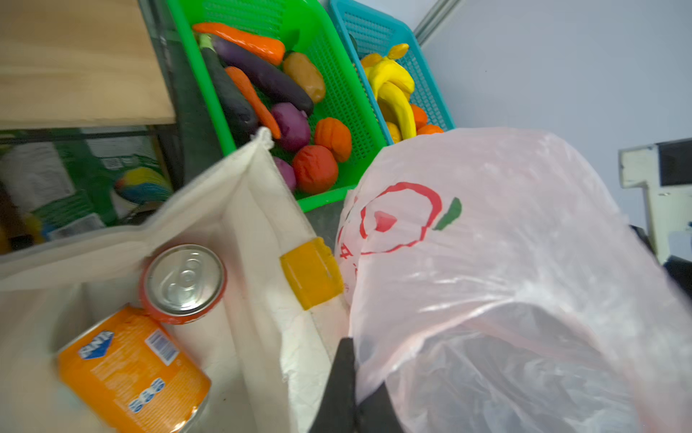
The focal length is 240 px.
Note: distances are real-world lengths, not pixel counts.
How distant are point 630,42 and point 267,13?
0.639 metres

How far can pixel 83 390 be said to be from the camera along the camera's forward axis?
0.614 ft

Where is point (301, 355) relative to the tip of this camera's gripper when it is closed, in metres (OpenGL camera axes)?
(-0.035, -0.047, -0.085)

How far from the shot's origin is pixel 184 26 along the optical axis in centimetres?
28.8

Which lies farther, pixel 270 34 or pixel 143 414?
pixel 270 34

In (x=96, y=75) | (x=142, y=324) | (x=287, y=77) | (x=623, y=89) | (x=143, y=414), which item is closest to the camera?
(x=96, y=75)

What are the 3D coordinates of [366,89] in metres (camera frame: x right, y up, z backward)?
(0.031, 0.207, -0.436)

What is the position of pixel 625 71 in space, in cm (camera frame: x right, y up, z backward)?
(49.5, 23.6, -43.3)

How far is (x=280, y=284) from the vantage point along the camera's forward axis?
17.0 centimetres

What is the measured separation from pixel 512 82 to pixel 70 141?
74.9cm

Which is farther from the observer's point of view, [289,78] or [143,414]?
[289,78]

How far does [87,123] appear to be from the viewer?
0.157 meters

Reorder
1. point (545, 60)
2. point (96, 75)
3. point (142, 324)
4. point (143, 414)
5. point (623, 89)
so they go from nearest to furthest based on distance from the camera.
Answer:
point (96, 75), point (143, 414), point (142, 324), point (623, 89), point (545, 60)

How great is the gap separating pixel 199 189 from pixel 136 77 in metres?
0.125

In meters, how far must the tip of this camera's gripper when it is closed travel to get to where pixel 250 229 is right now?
0.119

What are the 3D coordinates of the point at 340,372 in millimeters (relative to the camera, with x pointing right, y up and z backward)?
(-3, -46, -75)

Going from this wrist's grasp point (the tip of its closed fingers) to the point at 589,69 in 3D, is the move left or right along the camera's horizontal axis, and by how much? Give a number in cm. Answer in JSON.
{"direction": "right", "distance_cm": 46.1}

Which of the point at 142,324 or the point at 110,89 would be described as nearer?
the point at 110,89

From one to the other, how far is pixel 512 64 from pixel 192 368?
0.760 meters

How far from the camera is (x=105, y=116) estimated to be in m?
0.161

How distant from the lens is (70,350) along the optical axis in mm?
187

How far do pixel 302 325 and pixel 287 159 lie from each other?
0.297 metres

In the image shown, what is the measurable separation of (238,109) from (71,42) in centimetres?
15.3

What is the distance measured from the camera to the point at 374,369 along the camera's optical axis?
0.072 metres

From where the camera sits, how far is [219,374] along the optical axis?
0.280 meters

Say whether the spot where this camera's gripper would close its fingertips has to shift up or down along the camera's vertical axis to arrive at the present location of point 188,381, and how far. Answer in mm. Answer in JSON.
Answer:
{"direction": "down", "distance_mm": 96}

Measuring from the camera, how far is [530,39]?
516 mm
